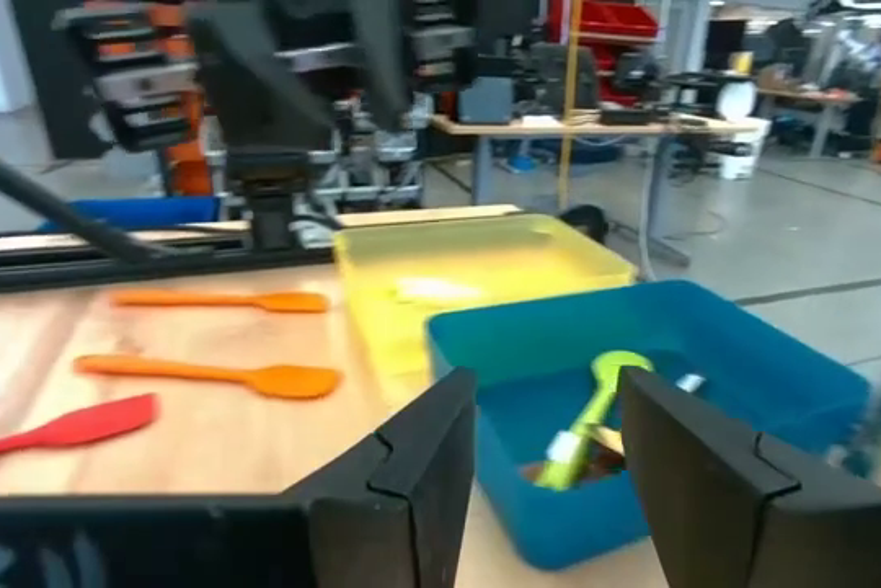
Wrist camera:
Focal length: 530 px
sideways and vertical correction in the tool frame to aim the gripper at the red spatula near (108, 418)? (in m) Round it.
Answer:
left: 0.28 metres, then down: 0.15 metres
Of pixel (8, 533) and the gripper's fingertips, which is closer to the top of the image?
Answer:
the gripper's fingertips
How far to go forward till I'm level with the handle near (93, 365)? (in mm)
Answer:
268 millimetres
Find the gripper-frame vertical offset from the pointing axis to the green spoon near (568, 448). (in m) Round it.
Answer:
down: 0.15 metres
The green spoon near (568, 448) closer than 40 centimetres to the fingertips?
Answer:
yes
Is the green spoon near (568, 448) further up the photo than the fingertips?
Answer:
no
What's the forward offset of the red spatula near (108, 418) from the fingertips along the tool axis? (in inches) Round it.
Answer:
8 inches
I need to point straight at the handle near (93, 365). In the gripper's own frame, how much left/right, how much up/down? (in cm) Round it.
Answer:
left: 33 centimetres, then down: 14 centimetres
